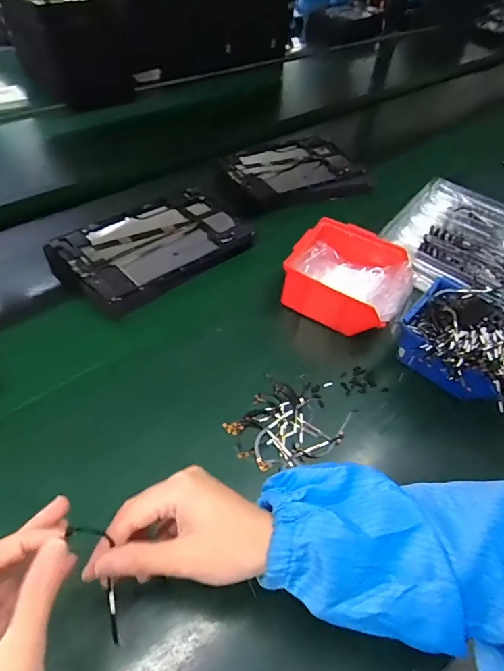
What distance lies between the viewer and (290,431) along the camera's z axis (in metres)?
0.418

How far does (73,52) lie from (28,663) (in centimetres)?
93.9

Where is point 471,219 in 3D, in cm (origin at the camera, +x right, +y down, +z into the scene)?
(31.2, -16.6, 59.6)

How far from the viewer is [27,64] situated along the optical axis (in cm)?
86.3

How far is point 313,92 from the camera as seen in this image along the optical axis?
1836 mm

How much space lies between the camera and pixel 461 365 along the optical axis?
402mm

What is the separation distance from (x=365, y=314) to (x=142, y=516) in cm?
31.0

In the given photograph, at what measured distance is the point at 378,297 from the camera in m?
0.505

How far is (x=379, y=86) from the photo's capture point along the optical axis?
1291 mm

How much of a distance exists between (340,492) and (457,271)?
1.210 feet

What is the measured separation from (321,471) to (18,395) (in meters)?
0.301

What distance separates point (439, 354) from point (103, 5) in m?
0.866

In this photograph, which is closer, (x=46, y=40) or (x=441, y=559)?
(x=441, y=559)

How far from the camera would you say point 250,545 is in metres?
0.263

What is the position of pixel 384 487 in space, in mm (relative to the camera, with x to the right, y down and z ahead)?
(95, 108, 300)

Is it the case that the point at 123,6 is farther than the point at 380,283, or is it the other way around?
the point at 123,6

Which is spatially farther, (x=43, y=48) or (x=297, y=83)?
(x=297, y=83)

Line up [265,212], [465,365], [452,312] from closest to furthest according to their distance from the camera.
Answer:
1. [465,365]
2. [452,312]
3. [265,212]

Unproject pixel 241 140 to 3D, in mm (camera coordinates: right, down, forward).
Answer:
(-29, -544, 1167)

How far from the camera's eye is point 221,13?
3.155ft

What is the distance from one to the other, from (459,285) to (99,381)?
1.415ft

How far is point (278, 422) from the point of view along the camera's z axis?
42.1cm

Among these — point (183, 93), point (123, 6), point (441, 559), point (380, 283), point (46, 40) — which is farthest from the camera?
point (183, 93)
